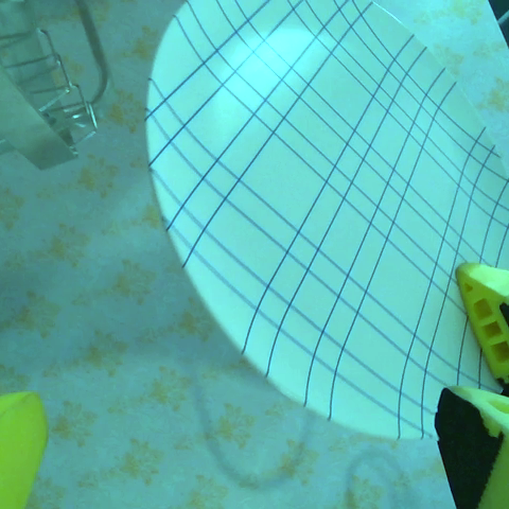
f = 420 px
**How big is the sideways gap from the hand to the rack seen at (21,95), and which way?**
left 132 mm

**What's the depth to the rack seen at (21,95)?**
about 243 mm

